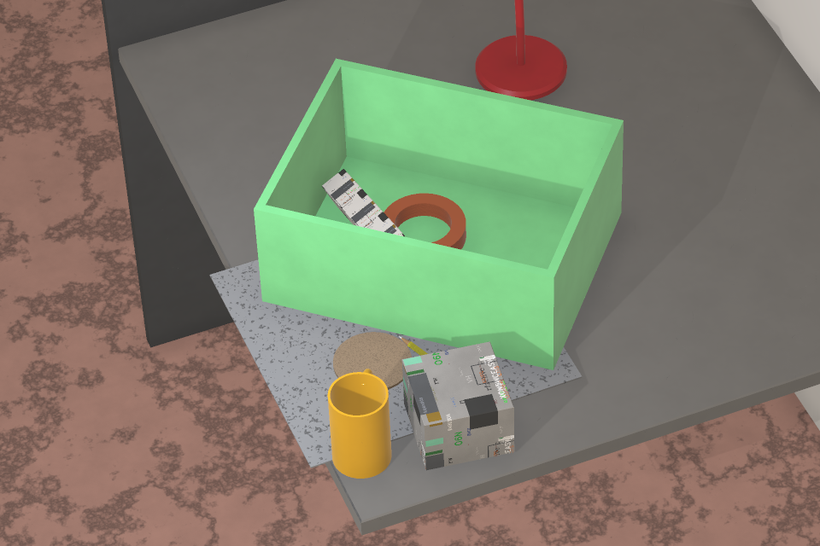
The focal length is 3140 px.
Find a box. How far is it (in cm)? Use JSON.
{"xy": [458, 405], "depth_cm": 385.7}
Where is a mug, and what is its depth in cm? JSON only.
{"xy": [360, 424], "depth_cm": 381.9}
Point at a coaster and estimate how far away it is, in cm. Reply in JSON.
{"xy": [372, 357], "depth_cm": 402.9}
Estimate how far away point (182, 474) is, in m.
4.73
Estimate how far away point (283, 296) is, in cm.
408.8
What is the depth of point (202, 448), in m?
4.77
